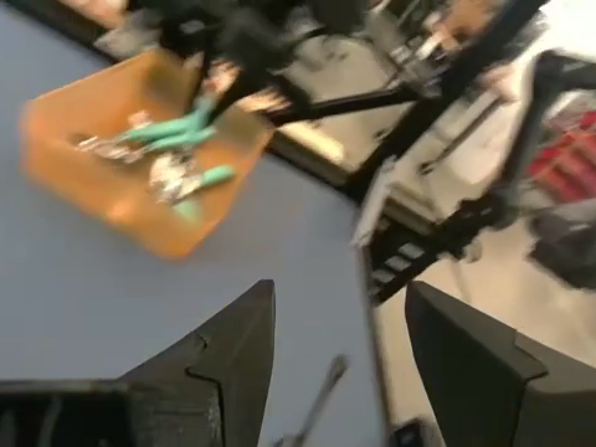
depth of point 366,284 relative to point 281,308, how much more
[A] 121 mm
[B] 46 mm
[C] 28 mm
[D] 74 mm
-> [A] 121 mm
I need to know which is nearer the camera, point 133,345 or point 195,342.
[A] point 133,345
[B] point 195,342
-> [B] point 195,342
Tell me how far into the scene point 252,383 sits, measured from the camera.
[A] 134 mm
[B] 45 mm
[C] 78 mm
[D] 26 mm
-> [C] 78 mm
Find the real distance, not the image one, between point 195,342 and point 99,107.
[A] 262 mm
[B] 468 mm
-> [B] 468 mm
